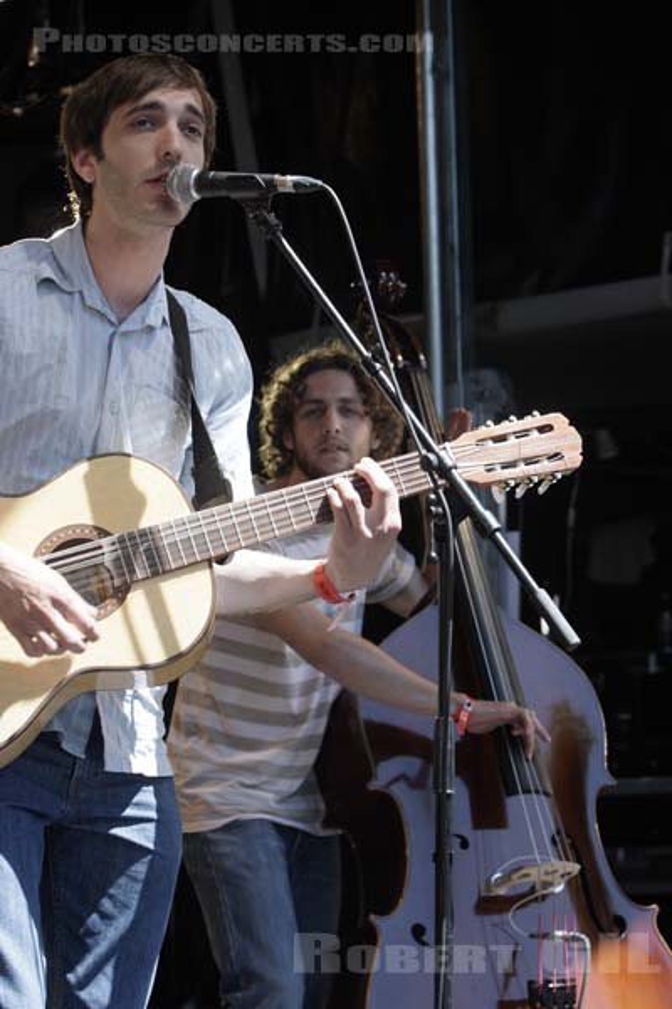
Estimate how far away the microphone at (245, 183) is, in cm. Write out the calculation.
Opposite edges: (168, 178), (319, 191)
Actual span across the view ≈ 23.5 cm
Apparent span = sqrt((319 - 168)^2 + (191 - 178)^2) = 152 px
Focal length ≈ 2960 px
Depth = focal length * actual span / apparent span = 2960 * 23.5 / 152 = 457.6 cm
